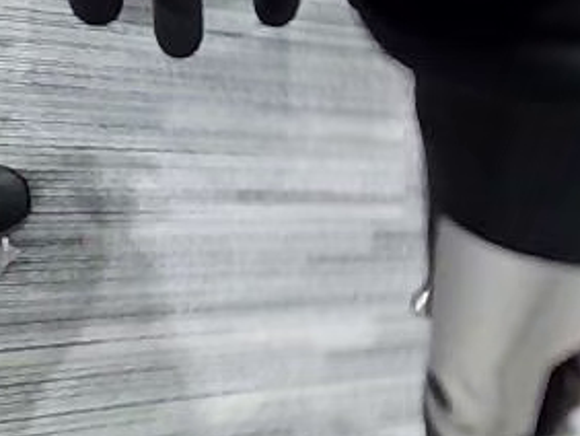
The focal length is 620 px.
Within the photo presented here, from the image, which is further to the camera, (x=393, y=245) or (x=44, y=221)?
(x=393, y=245)

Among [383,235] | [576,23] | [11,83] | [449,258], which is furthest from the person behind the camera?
[383,235]

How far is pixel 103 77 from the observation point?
57.6 cm

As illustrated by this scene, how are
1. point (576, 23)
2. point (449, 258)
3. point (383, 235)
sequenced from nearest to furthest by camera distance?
point (576, 23) → point (449, 258) → point (383, 235)

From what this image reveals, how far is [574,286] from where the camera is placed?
6.6 cm

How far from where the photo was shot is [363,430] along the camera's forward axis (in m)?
0.721

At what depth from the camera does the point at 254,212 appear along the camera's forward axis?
65.3 cm

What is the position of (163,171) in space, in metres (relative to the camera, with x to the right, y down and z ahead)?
(-0.124, -0.046, 0.606)

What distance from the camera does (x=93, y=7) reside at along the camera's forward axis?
0.170 meters

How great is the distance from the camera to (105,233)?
58.2 cm

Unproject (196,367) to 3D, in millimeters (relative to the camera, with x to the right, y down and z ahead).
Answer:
(-93, 146, 629)

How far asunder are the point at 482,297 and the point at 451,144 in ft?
0.059

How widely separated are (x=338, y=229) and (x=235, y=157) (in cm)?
14.5

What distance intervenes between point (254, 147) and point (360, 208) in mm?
148

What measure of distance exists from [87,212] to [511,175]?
554 mm

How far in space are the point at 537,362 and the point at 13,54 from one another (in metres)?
0.565

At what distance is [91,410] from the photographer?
1.910ft

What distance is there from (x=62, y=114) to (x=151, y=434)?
31.5cm

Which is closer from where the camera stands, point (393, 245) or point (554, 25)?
point (554, 25)

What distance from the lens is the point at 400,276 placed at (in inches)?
29.15

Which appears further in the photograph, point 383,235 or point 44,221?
point 383,235

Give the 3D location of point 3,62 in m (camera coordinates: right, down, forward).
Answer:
(-0.258, -0.140, 0.533)

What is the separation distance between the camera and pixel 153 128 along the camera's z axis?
600 mm
